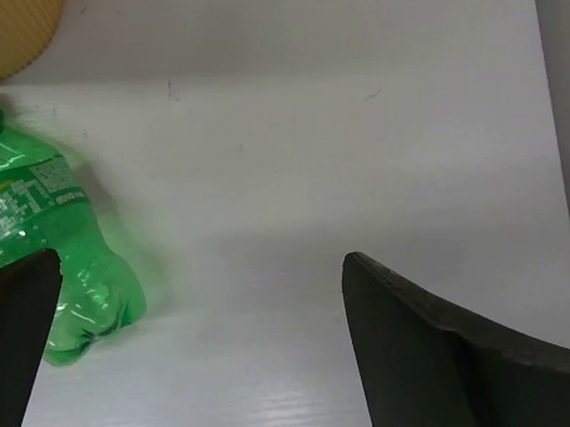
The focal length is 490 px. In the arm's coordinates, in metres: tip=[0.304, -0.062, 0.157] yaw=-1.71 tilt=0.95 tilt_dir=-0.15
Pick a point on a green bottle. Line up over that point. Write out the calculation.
Green bottle: at (24, 203)
Spot straight below the gripper: (205, 249)
Offset right in the image ≈ -0.085 m
Offset up in the image ≈ 0.023 m
Image right, in the arm's axes = (cos(yaw), sin(yaw)) = (cos(-1.71), sin(-1.71)) = (-0.139, -0.990)
Image up, in the arm's axes = (-sin(yaw), cos(yaw)) = (0.990, -0.139)
Move = offset right × image right + offset up × image up = -0.085 × (-0.139, -0.990) + 0.023 × (0.990, -0.139) = (0.035, 0.081) m
New position = tip + move = (0.304, -0.062) + (0.035, 0.081) = (0.339, 0.019) m
Distance to move = √(0.035² + 0.081²) = 0.088 m
Lined up already (within 0.02 m)? 0.088 ≥ 0.02, so no
